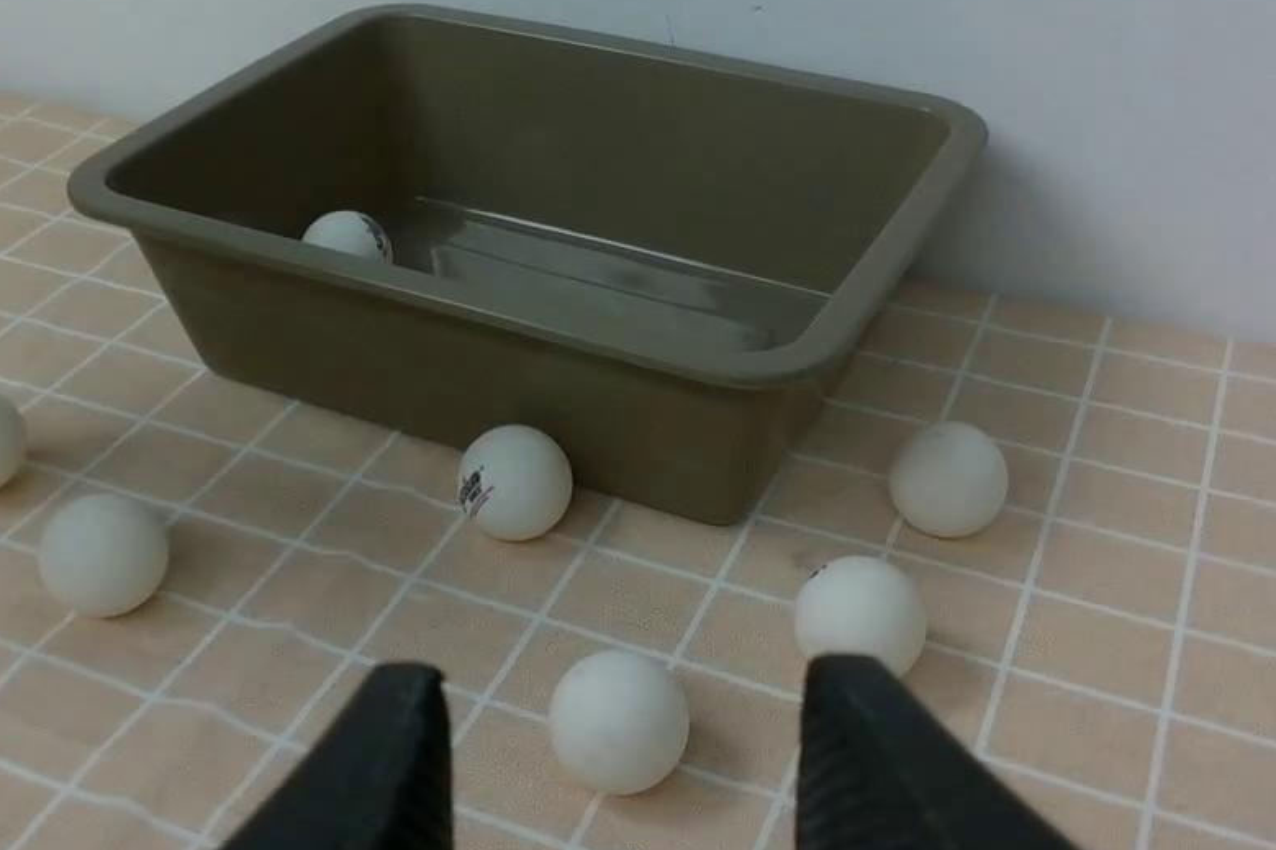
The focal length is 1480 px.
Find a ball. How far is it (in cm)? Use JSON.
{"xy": [621, 713], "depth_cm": 41.4}
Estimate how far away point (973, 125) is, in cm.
59.3
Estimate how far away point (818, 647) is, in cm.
45.3
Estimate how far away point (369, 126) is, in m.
0.708
